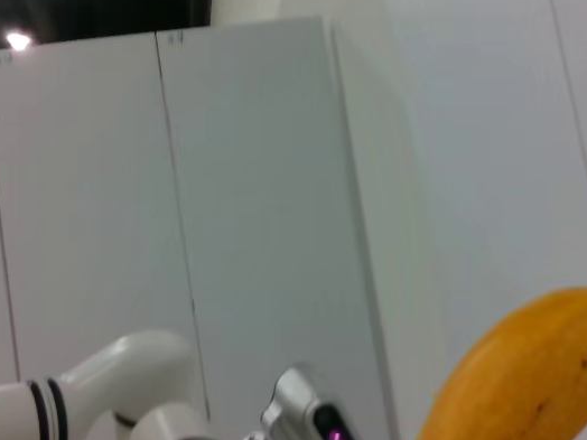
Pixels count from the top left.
The estimated depth of the point at [195, 206] from the camera is 5 feet.
Out of the point at [354, 30] and the white arm segment near [101, 404], closest to the camera is the white arm segment near [101, 404].
A straight line from the white arm segment near [101, 404] to the point at [354, 30] would be 3 feet long.
The point at [384, 93] appears at a camera distance of 3 feet.
The real-world distance between the point at [384, 93] and the point at [132, 190] is approximately 2 feet.
Looking through the camera, the point at [132, 190] is about 5 feet away.
The estimated depth of the point at [373, 433] from the camera is 5 feet.
